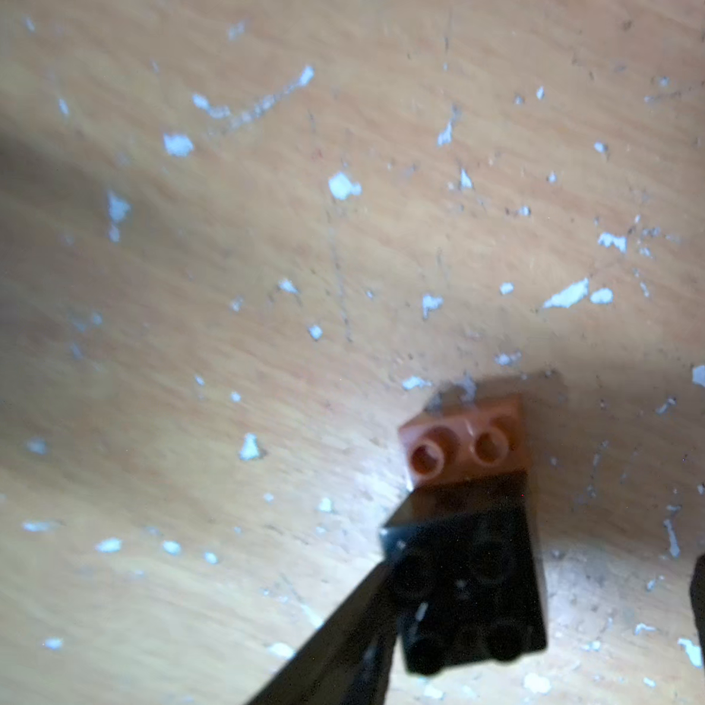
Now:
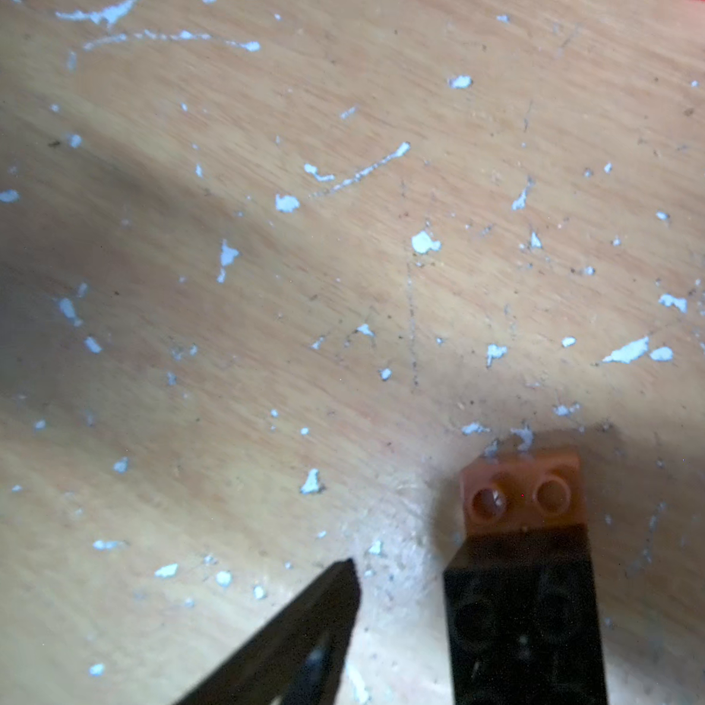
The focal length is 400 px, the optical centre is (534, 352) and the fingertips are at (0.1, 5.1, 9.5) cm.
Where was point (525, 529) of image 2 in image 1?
[468, 479]
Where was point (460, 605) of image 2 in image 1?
[398, 558]
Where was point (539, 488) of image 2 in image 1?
[477, 440]
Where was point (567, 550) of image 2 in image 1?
[506, 497]
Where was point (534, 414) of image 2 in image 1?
[476, 364]
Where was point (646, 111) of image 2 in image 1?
[580, 25]
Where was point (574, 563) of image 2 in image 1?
[507, 512]
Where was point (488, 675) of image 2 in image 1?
[428, 617]
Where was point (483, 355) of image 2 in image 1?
[418, 307]
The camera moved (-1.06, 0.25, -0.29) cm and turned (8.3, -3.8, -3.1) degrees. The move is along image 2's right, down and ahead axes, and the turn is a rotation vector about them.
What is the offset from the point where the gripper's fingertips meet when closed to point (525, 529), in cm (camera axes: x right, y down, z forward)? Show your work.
Match in image 1: (468, 479)
Lens distortion: small
Corrected for the turn = (468, 479) rotated by (-8.3, 3.8, 3.1) degrees = (483, 541)
Shift in x = 483 - 525 = -42 px
Pixels from centre = 483 - 534 = -51 px
Depth = (focal length · move right - pixels from centre · move ahead) / shift = (400 · (-1.06) - (-51) · (-0.29)) / (-42) = (-424 - 14.79) / (-42) = -438.79 / (-42) = 10.4 cm
Right of the camera ≈ -0.2 cm
Down from the camera ≈ 4.3 cm
Offset = (right, down, depth) - fingertips = (-0.2, 4.3, 10.4) - (0.1, 5.1, 9.5) = (-0.3, -0.8, 0.9) cm
Would the fingertips close on that exact spot? maybe
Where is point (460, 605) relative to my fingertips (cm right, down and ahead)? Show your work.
Match in image 1: (398, 558)
Lens distortion: small
Corrected for the turn = (398, 558) rotated by (-8.3, 3.8, 3.1) degrees = (403, 624)
Shift in x = 403 - 460 = -57 px
Pixels from centre = 403 - 534 = -131 px
Depth = (focal length · move right - pixels from centre · move ahead) / shift = (400 · (-1.06) - (-131) · (-0.29)) / (-57) = (-424 - 37.99) / (-57) = -461.99 / (-57) = 8.1 cm
Right of the camera ≈ -1.5 cm
Down from the camera ≈ 4.8 cm
Offset = (right, down, depth) - fingertips = (-1.5, 4.8, 8.1) - (0.1, 5.1, 9.5) = (-1.6, -0.3, -1.4) cm
Would the fingertips close on that exact spot? yes
